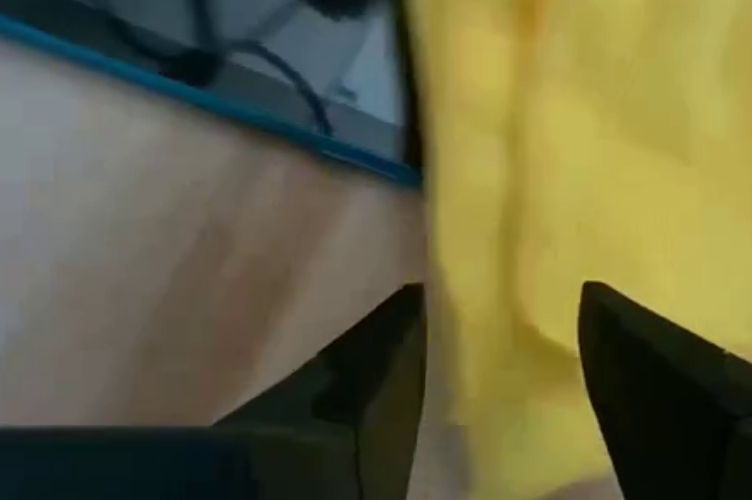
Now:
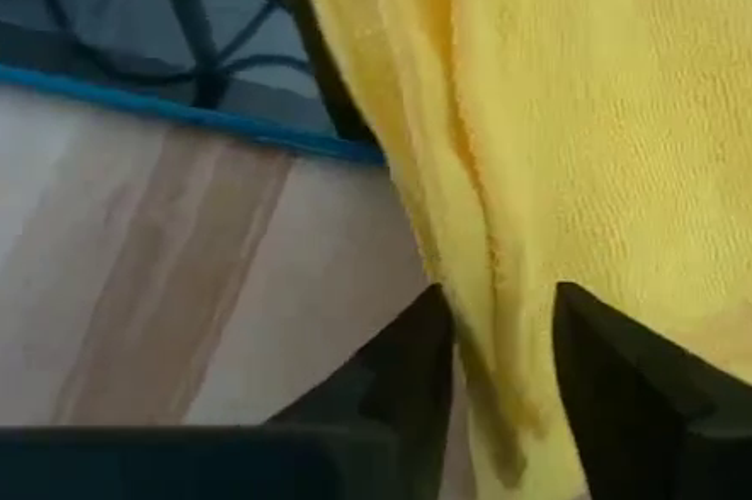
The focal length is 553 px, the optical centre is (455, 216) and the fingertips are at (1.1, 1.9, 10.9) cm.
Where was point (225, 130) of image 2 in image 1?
[284, 137]
